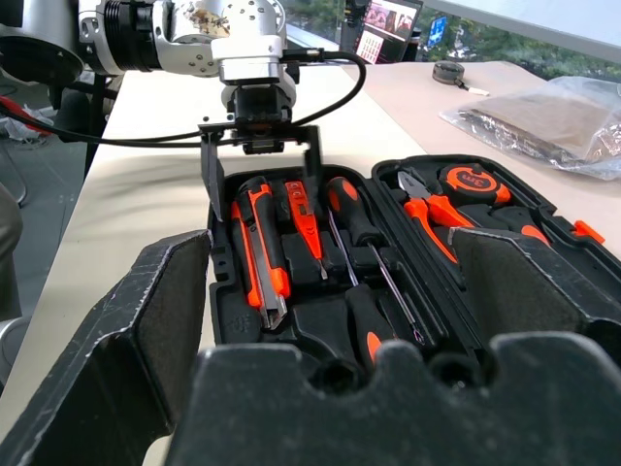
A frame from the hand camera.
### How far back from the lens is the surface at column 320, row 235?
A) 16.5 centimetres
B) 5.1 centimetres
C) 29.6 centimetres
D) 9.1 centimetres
C

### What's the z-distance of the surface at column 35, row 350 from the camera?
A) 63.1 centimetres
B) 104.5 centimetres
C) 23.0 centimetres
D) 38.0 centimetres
C

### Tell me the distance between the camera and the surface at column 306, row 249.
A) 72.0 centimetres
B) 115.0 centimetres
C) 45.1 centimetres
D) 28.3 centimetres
D

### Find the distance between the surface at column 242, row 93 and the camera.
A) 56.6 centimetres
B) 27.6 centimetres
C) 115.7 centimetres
B

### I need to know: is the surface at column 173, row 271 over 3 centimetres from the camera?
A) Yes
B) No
A

